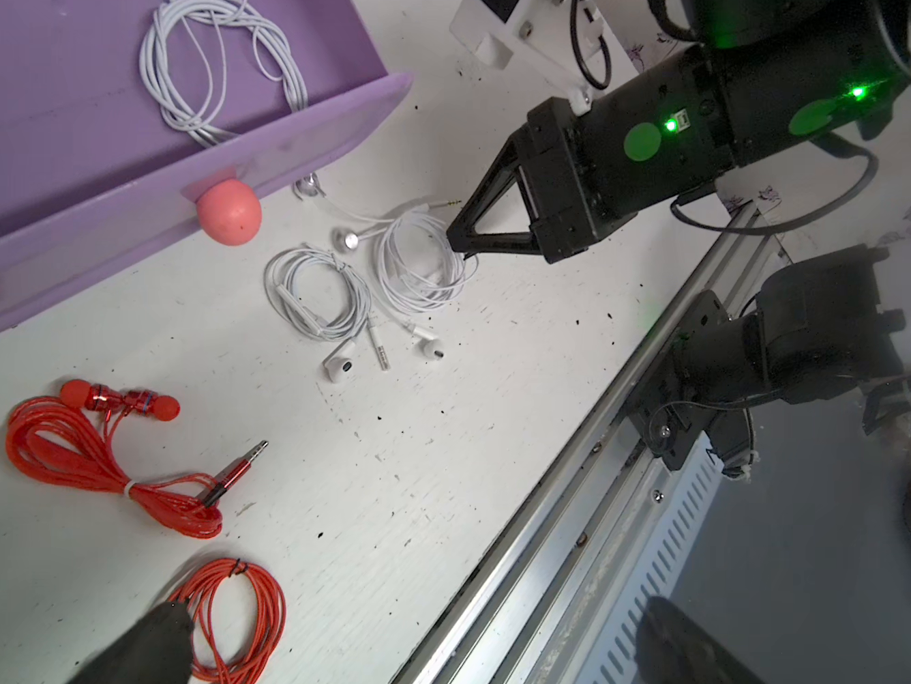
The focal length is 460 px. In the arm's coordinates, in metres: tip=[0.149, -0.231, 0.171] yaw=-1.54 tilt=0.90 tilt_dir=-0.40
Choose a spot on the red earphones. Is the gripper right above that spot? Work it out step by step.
Red earphones: pixel (101, 459)
Going straight down, the gripper lands at: (265, 567)
Gap right in the image ≈ -0.077 m
Gap up in the image ≈ 0.044 m
Image right, in the arm's axes = (cos(yaw), sin(yaw)) = (cos(-1.54), sin(-1.54)) = (0.031, -1.000)
Image up, in the arm's axes = (-sin(yaw), cos(yaw)) = (1.000, 0.031)
Move = gap right × image right + gap up × image up = -0.077 × (0.031, -1.000) + 0.044 × (1.000, 0.031) = (0.042, 0.078) m
Goal = tip + move = (0.149, -0.231) + (0.042, 0.078) = (0.191, -0.153) m
Length of the move = √(0.042² + 0.078²) = 0.089 m
Lined up (within 0.02 m)? 0.089 ≥ 0.02, so no
